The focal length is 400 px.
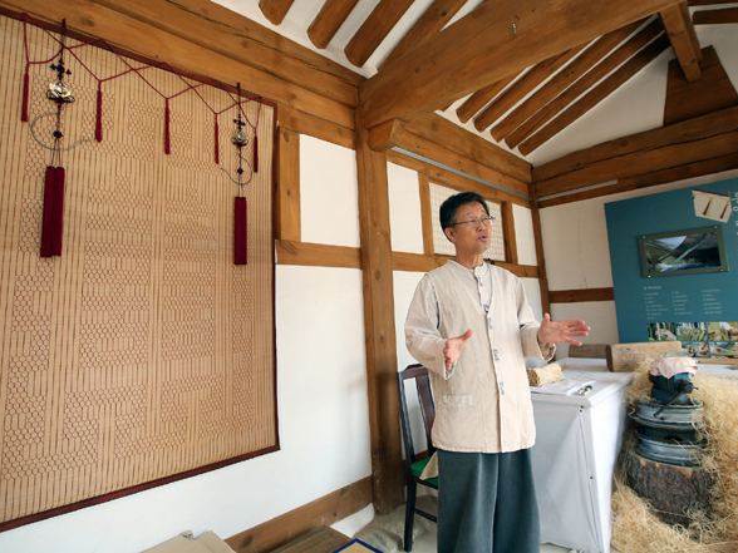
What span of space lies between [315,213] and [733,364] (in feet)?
9.92

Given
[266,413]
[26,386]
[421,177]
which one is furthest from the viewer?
[421,177]

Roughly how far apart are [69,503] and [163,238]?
107 centimetres

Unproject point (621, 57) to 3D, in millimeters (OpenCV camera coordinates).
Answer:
(2352, -2050, 3825)

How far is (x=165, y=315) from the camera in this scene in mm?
1714

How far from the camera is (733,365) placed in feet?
9.20

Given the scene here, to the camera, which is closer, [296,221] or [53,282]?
[53,282]

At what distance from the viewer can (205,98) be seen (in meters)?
1.97

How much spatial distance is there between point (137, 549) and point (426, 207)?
2.79m

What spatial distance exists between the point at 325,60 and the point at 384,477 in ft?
8.74

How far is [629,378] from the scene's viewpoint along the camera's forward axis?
103 inches

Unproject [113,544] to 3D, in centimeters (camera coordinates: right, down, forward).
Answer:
(-99, 103, 150)

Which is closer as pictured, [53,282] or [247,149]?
[53,282]

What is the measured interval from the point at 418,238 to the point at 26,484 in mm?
2664

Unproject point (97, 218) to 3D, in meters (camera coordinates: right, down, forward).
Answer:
(-1.11, -0.24, 1.58)

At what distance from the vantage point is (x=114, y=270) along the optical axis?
1.60m

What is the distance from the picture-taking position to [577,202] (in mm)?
4564

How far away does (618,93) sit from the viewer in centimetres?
424

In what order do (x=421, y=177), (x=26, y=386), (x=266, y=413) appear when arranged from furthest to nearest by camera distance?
(x=421, y=177)
(x=266, y=413)
(x=26, y=386)

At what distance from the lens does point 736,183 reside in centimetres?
360

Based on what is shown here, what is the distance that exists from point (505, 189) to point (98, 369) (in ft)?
13.1

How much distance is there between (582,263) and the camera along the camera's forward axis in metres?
4.52

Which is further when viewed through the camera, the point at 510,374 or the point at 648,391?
the point at 648,391
